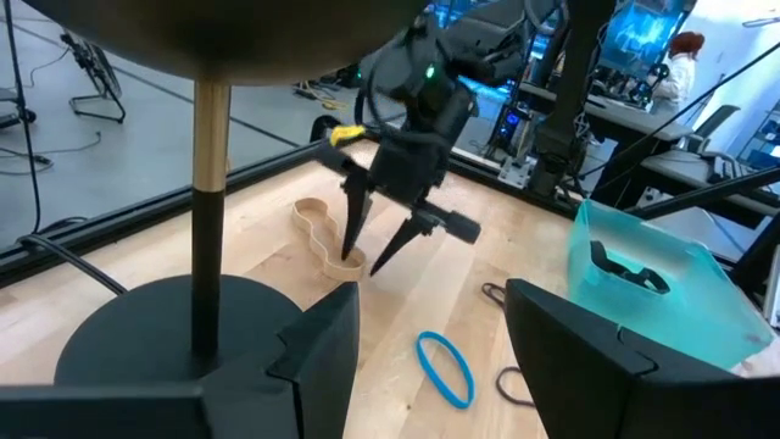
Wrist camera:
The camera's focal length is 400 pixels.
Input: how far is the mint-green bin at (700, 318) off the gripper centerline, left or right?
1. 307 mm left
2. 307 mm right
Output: 2.
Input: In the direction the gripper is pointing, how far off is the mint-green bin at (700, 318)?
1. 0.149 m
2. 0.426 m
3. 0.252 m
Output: 3.
